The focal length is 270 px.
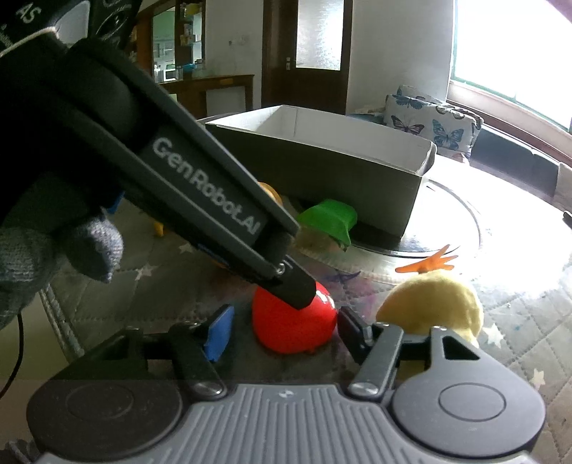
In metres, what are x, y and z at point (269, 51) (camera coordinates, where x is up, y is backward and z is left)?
(1.906, -2.053, 0.185)

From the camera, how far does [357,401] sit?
0.182 ft

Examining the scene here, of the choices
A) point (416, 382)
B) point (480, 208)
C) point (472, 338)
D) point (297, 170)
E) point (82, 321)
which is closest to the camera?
point (416, 382)

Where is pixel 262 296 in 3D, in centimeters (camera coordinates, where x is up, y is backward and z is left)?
(-2.7, -15.5, 1.5)

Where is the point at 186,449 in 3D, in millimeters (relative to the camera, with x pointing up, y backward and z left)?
(-36, -36, 18)

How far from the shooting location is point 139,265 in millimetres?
221

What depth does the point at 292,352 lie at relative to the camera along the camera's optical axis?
0.152 metres

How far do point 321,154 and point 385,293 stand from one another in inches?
5.72

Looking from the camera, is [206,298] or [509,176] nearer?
[206,298]

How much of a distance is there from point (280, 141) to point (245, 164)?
64mm

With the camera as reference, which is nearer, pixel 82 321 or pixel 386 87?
pixel 82 321

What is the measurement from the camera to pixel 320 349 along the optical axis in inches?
6.26

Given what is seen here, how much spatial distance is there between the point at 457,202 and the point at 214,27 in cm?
315.2

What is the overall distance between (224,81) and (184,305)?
2541mm

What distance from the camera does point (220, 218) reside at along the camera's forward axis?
0.204 ft

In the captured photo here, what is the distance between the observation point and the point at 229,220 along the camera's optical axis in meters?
0.064

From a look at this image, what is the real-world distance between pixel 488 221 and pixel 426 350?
0.352 m

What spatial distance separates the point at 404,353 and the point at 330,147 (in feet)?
1.367

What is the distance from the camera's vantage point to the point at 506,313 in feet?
0.610

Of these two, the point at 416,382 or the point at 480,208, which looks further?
the point at 480,208

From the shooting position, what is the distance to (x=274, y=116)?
436 millimetres

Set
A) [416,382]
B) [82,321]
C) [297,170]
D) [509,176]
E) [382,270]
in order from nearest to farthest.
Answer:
[416,382] → [82,321] → [382,270] → [297,170] → [509,176]

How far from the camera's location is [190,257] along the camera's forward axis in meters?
0.231
